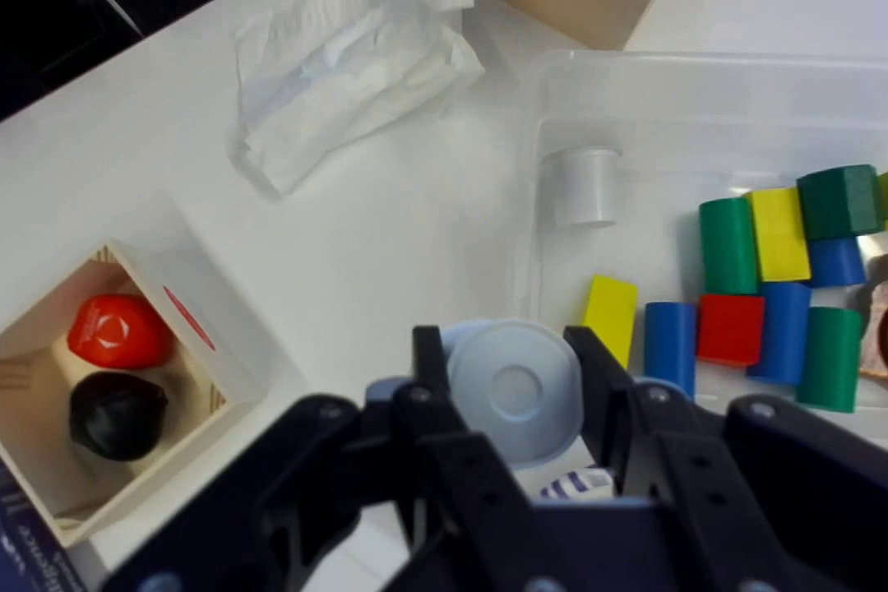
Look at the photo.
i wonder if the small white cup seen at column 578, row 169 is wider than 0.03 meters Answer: yes
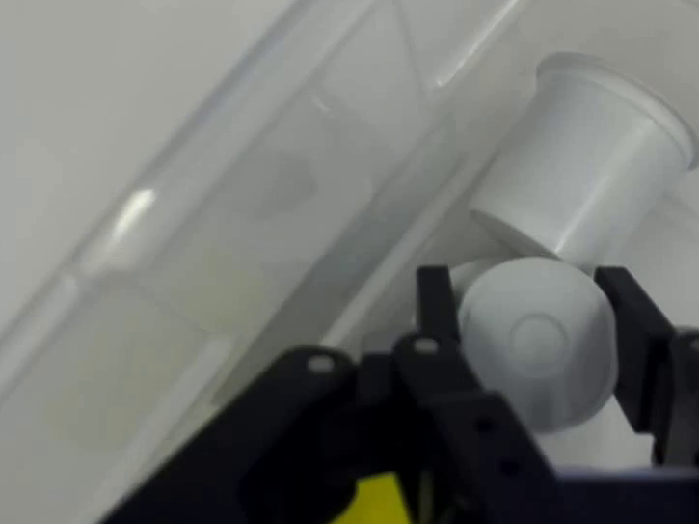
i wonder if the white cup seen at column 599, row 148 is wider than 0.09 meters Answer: no
